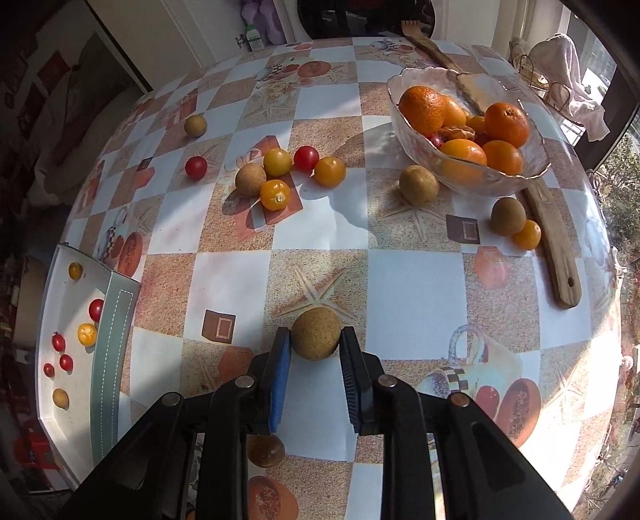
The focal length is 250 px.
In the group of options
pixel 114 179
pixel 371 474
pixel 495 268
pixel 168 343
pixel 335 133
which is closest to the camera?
pixel 371 474

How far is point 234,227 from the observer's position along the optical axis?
0.176 metres

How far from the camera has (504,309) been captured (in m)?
0.122

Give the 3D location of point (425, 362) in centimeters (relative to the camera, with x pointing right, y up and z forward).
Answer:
(6.4, -5.1, 12.5)

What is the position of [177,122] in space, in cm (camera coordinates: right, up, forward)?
(-18.8, 20.8, 25.4)

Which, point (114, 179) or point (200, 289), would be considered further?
point (114, 179)

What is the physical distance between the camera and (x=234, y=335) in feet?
0.497

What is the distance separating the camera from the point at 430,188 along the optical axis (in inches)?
5.17

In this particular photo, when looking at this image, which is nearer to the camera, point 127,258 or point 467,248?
point 467,248

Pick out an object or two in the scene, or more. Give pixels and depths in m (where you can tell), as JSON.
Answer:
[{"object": "wooden utensil", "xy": [552, 240]}, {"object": "brown round fruit", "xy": [316, 334], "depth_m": 0.110}, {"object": "red tomato", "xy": [196, 166], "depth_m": 0.188}, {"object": "yellow tomato", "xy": [527, 234]}]

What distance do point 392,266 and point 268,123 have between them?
0.595 ft

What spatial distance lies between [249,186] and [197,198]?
64mm

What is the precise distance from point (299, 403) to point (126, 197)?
0.298 m

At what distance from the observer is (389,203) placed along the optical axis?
157 millimetres

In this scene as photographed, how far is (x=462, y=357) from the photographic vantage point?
0.121 meters

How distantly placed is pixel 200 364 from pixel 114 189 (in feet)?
0.936

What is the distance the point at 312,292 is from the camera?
0.150 metres

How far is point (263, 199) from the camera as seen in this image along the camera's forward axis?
0.161 m
